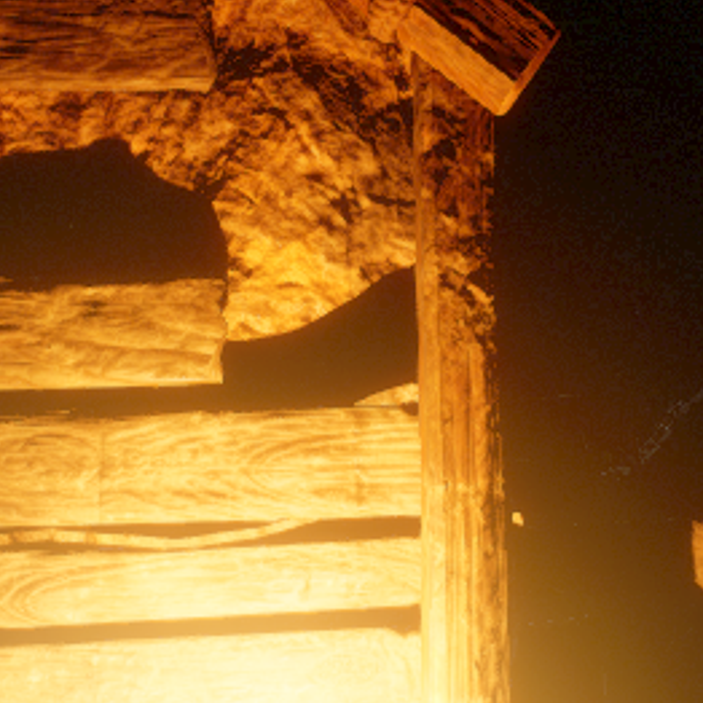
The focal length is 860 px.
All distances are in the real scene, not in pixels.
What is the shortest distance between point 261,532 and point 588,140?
1.29m

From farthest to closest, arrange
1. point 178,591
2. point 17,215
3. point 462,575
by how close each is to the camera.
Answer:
point 17,215
point 178,591
point 462,575

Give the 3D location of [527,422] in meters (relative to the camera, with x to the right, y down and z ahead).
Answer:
(0.41, 0.15, 2.01)

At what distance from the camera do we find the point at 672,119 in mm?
2169

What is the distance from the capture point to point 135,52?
202cm

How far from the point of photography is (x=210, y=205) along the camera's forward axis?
2.10 metres

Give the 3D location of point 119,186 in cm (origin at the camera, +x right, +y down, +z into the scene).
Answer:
(-58, -43, 218)

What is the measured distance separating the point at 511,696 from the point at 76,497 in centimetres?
101

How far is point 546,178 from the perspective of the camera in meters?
2.05

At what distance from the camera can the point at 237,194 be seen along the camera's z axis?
81.4 inches

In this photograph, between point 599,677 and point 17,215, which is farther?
point 17,215

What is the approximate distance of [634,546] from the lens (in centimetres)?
201

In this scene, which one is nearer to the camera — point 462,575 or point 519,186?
point 462,575

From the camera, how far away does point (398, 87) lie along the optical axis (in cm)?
211

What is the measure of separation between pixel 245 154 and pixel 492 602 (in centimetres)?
115

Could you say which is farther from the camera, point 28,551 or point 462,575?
point 28,551

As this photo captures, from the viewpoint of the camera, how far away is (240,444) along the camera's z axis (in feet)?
6.55

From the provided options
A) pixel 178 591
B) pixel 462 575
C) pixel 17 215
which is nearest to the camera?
pixel 462 575

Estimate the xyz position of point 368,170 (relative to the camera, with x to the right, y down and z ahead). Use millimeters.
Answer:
(48, -464, 2121)

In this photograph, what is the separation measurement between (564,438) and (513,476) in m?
0.15

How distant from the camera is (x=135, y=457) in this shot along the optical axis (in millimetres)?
1994

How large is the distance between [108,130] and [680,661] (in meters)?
2.05

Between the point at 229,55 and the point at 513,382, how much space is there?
43.0 inches
